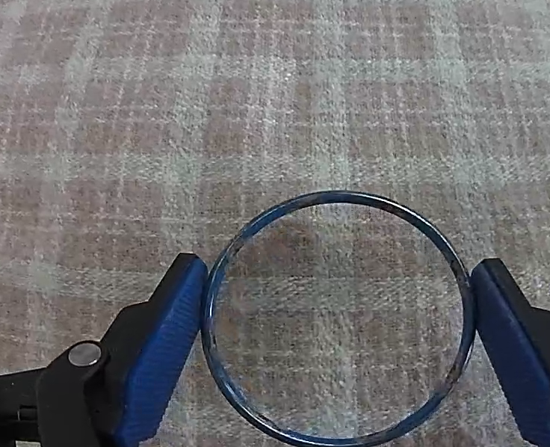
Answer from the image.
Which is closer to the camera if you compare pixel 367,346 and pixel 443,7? pixel 367,346
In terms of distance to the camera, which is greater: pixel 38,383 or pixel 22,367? pixel 22,367
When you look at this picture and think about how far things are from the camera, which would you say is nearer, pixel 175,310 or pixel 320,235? pixel 175,310
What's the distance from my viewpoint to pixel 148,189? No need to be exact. 0.15 meters
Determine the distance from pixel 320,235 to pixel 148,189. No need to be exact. 0.06 meters
